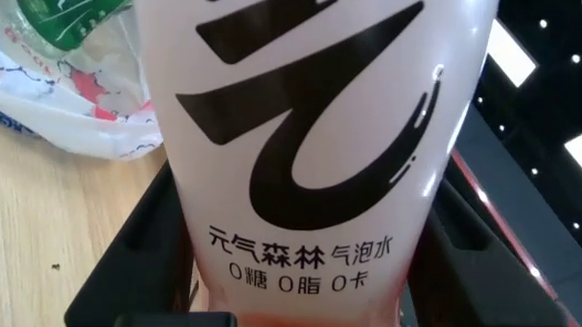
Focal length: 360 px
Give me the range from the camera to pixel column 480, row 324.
Around 2.6 in

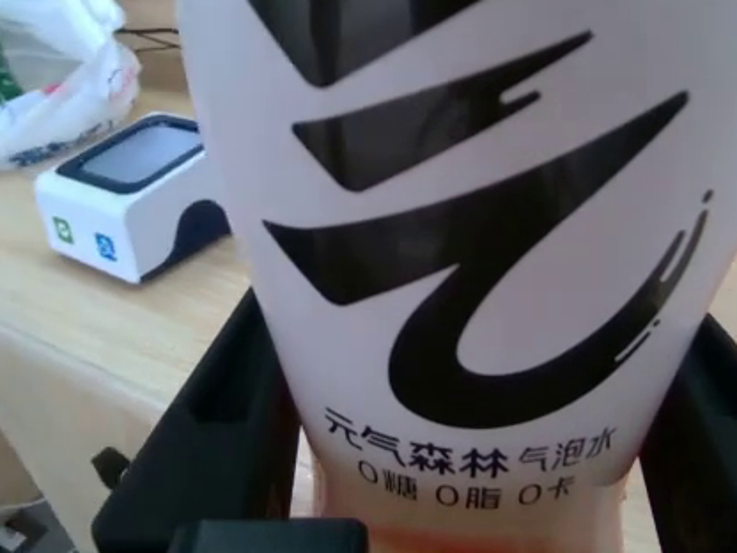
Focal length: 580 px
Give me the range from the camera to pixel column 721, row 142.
Around 2.1 in

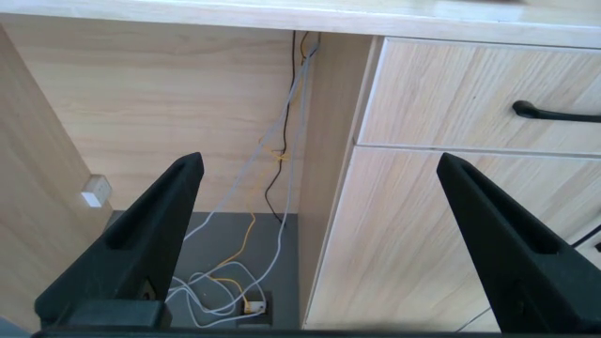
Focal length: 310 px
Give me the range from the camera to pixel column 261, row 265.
Around 44.9 in

